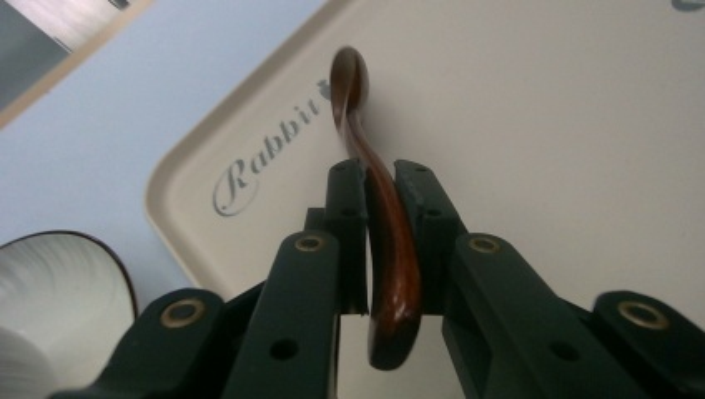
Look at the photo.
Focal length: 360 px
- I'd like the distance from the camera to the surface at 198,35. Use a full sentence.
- From where the picture was taken, the surface at 198,35 is about 12.0 in away.
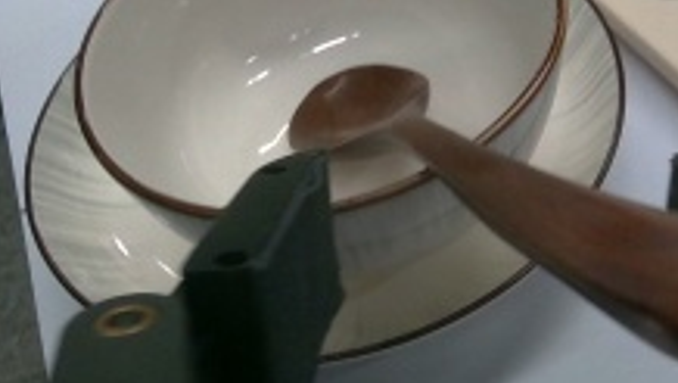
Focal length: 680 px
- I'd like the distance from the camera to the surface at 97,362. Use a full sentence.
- From where the picture was taken, the surface at 97,362 is about 2.9 in away.
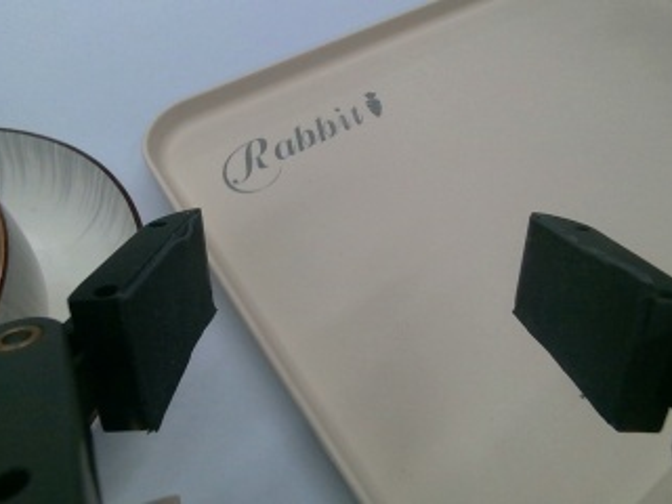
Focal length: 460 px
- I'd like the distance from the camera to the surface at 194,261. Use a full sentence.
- From where the picture was taken, the surface at 194,261 is about 3.9 in away.
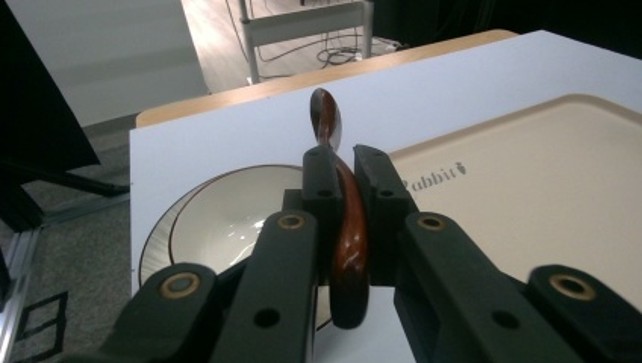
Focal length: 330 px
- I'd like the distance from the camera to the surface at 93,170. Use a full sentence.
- From where the picture was taken, the surface at 93,170 is about 57.7 in away.
